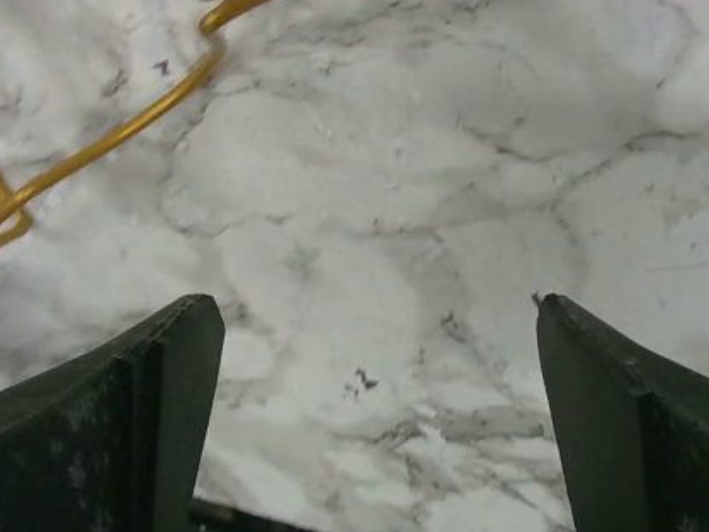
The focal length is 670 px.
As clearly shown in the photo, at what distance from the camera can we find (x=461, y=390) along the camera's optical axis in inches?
9.75

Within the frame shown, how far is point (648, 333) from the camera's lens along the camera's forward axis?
209 mm

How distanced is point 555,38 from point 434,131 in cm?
4.6

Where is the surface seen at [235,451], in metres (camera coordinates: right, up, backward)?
(-0.054, -0.084, -0.314)

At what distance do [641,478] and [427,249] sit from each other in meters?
0.146

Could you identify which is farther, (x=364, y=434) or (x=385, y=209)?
(x=364, y=434)

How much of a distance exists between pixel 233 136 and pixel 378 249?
0.065 meters

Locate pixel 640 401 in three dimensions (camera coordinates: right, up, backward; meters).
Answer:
(0.037, -0.018, -0.085)

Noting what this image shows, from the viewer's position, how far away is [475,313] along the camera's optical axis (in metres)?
0.231

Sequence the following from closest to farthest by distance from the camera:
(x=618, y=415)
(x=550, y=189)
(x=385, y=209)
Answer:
1. (x=618, y=415)
2. (x=550, y=189)
3. (x=385, y=209)

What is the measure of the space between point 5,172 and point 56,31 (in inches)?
2.94

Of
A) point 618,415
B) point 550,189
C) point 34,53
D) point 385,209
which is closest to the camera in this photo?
point 618,415

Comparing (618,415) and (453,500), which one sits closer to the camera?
(618,415)

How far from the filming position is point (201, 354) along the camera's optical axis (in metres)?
0.142

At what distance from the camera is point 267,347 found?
0.277 metres

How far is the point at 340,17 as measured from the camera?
0.202m

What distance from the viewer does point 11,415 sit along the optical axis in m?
0.088

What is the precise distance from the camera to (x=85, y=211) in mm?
282

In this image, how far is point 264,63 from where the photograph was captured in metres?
0.219

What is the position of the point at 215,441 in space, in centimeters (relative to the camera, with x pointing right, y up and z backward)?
(-6.4, -8.0, -31.6)

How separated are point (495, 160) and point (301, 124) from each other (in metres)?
0.067

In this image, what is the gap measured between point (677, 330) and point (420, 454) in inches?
4.49

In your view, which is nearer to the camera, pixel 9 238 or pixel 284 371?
pixel 284 371
